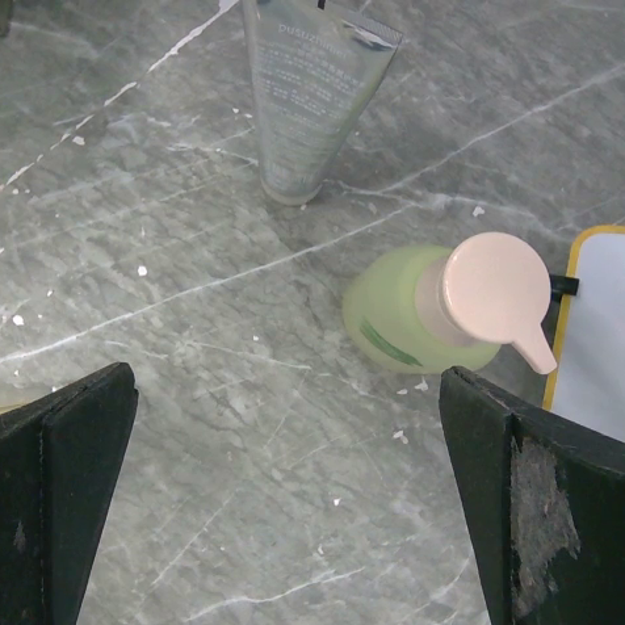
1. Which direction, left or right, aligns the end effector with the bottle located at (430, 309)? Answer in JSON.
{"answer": "right"}
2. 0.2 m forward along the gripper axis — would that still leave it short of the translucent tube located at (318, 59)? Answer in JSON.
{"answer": false}
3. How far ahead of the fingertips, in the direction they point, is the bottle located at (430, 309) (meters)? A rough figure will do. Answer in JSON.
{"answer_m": 0.07}
